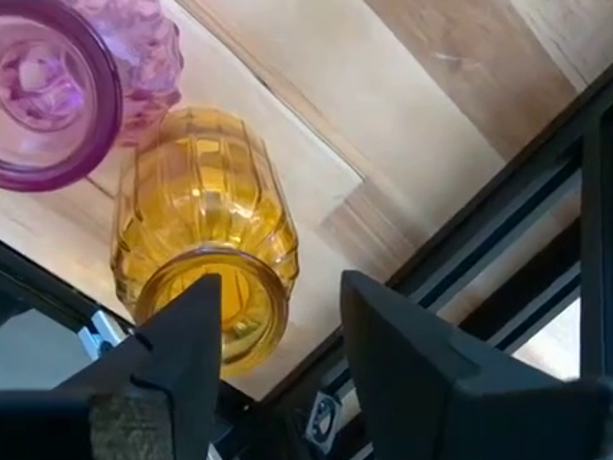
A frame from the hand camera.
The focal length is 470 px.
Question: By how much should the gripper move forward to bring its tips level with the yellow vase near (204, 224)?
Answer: about 11 millimetres

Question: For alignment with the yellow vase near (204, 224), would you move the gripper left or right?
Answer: left

